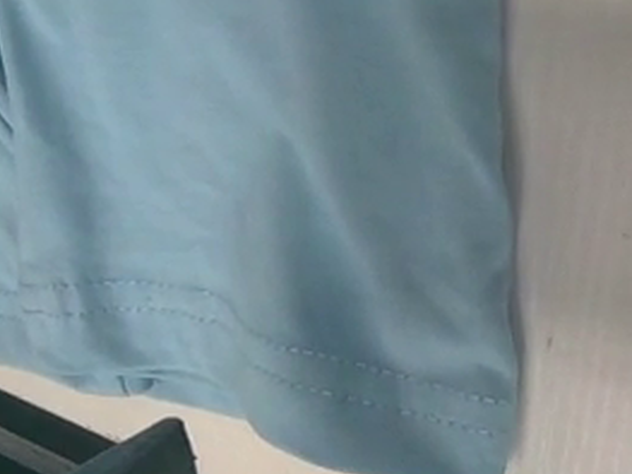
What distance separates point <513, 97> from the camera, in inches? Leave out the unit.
5.8

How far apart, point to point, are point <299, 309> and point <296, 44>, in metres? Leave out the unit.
0.051

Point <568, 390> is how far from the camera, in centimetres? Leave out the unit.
16.0

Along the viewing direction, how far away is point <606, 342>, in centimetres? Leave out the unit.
15.1

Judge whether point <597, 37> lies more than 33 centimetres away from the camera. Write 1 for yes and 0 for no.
0

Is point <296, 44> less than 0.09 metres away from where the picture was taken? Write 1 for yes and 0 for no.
0

